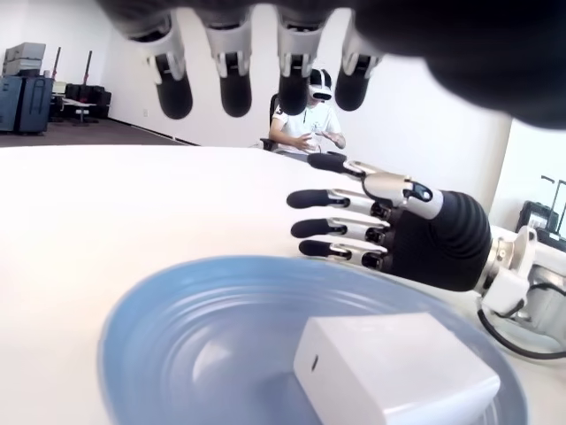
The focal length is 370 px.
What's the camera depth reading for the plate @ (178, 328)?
roughly 14.8 cm

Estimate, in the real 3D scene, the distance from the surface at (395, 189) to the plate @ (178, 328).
roughly 14.0 cm

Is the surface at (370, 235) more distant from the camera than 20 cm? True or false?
true

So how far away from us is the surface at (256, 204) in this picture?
roughly 42.3 cm

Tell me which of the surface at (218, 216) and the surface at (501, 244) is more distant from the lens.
the surface at (218, 216)

